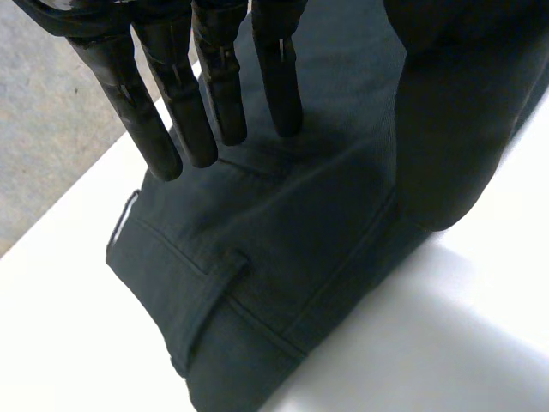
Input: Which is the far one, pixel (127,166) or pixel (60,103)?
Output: pixel (60,103)
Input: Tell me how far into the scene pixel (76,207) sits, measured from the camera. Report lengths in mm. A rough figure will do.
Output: 481 mm
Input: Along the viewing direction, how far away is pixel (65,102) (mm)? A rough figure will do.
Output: 556 mm
